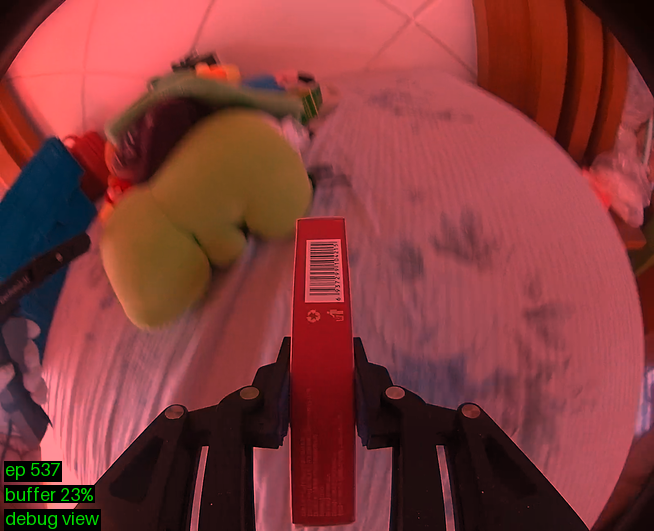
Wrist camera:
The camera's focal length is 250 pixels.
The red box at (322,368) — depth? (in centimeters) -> roughly 9.4 cm
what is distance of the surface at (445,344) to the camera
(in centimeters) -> roughly 14.1 cm
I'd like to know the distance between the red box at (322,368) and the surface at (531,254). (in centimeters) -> roughly 18.1 cm
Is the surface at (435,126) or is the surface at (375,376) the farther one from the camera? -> the surface at (435,126)
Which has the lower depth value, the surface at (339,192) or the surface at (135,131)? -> the surface at (135,131)
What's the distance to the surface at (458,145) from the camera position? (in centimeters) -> roughly 23.1 cm
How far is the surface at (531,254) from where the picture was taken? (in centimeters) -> roughly 14.9 cm
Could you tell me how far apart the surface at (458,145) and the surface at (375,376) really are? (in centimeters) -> roughly 27.4 cm
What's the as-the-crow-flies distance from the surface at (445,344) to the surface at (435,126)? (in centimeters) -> roughly 27.9 cm
